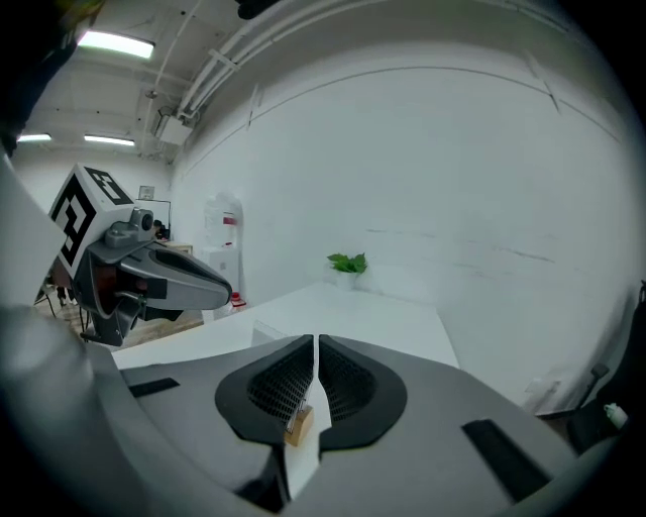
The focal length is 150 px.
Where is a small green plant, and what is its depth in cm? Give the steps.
Location: (341, 263)
Opposite edges: (332, 263), (366, 263)
Size in the image = 366 - 332 = 34 px
Actual size ≈ 16.5 cm
Distance from the camera = focal length * actual size / size in the image = 150 * 16.5 / 34 = 72.8 cm
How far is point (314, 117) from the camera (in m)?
0.81
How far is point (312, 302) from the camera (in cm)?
58.3
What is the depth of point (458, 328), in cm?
53.3
